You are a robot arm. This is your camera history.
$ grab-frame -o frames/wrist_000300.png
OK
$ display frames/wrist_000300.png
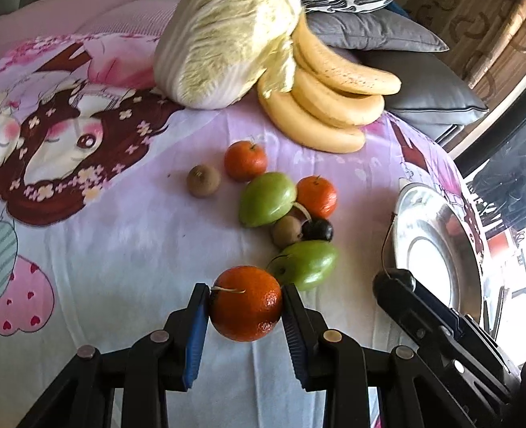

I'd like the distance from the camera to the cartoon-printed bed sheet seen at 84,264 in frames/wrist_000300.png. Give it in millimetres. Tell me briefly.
It's about 137 mm away.
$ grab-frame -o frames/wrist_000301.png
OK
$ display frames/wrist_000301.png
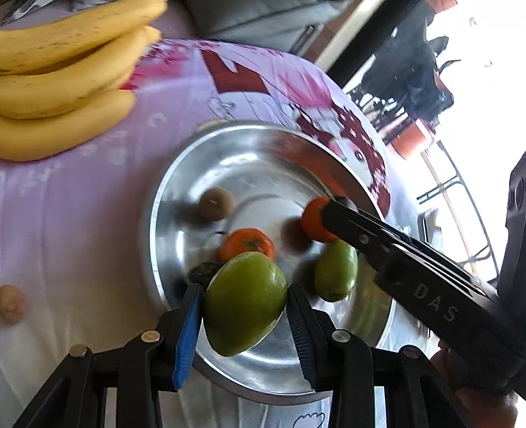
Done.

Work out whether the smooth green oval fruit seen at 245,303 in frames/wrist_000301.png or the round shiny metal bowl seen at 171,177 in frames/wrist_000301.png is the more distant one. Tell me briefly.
Looks like the round shiny metal bowl.
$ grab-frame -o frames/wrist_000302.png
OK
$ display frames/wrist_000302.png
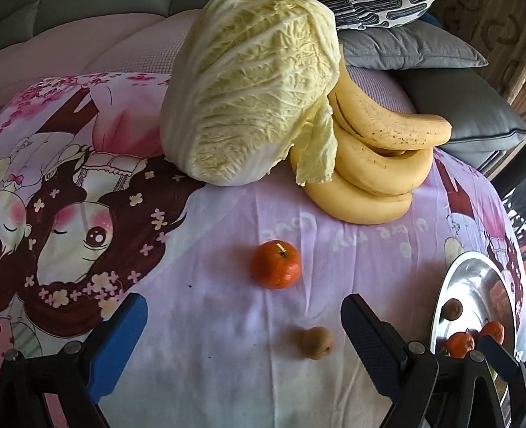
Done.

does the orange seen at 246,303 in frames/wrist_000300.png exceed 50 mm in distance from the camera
Yes
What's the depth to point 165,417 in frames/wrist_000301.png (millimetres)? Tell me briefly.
I'd say 108 mm.
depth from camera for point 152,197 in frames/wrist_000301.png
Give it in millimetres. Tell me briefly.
Point 152,197 in frames/wrist_000301.png sits about 142 mm away.
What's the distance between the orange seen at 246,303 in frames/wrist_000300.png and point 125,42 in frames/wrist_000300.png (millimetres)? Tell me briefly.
Around 425 mm.
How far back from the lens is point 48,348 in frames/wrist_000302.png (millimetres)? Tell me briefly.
Its depth is about 116 mm.
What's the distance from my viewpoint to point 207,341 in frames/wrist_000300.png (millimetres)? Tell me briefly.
It's roughly 146 mm from the lens.
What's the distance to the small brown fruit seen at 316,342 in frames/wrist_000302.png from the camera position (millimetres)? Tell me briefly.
Looks like 156 mm.
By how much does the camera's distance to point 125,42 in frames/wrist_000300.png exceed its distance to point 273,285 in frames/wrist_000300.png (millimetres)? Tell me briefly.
Looks like 171 mm.
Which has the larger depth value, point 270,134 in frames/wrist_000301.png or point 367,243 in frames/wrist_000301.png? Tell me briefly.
Looks like point 270,134 in frames/wrist_000301.png.
